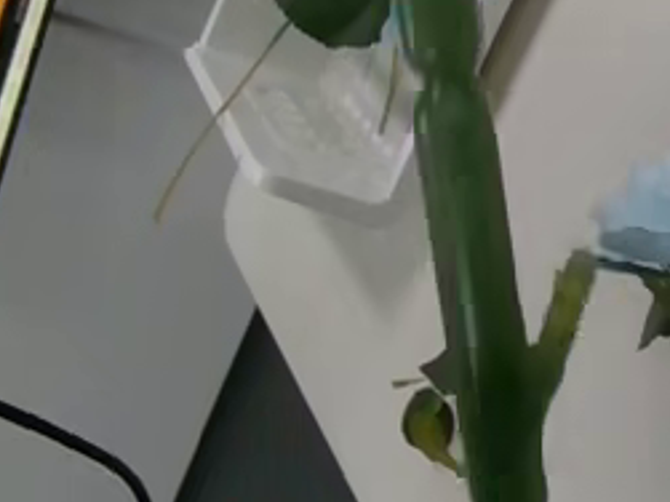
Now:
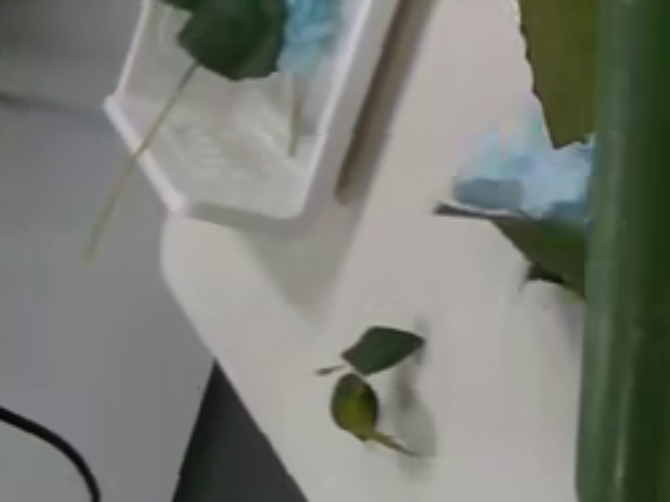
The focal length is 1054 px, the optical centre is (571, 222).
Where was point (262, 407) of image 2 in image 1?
[321, 398]
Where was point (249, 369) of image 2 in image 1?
[312, 363]
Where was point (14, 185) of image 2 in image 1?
[78, 108]
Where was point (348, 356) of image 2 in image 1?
[428, 370]
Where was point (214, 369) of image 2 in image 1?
[260, 321]
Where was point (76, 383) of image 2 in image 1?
[119, 312]
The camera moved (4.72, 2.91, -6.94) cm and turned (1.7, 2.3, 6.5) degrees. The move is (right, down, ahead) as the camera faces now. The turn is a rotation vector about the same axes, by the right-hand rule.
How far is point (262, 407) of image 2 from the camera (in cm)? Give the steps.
Match in image 1: (321, 398)
Lens distortion: small
Corrected for the turn = (321, 398) rotated by (-1.7, -2.3, -6.5) degrees = (298, 462)
Parallax in y = 462 − 407 = 55 px
Pixels from centre = 462 − 222 = 240 px
Depth = (focal length × move down − pixels from centre × move ahead) ÷ parallax = (1054 × 2.91 − 240 × (-6.94)) ÷ 55 = (3067.14 − (-1665.6)) ÷ 55 = 4732.74 ÷ 55 = 86.0 cm
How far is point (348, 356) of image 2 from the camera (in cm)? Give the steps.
Match in image 1: (428, 370)
Lens distortion: small
Corrected for the turn = (428, 370) rotated by (-1.7, -2.3, -6.5) degrees = (404, 421)
Parallax in y = 421 − 356 = 65 px
Pixels from centre = 421 − 222 = 199 px
Depth = (focal length × move down − pixels from centre × move ahead) ÷ parallax = (1054 × 2.91 − 199 × (-6.94)) ÷ 65 = (3067.14 − (-1381.06)) ÷ 65 = 4448.2 ÷ 65 = 68.4 cm
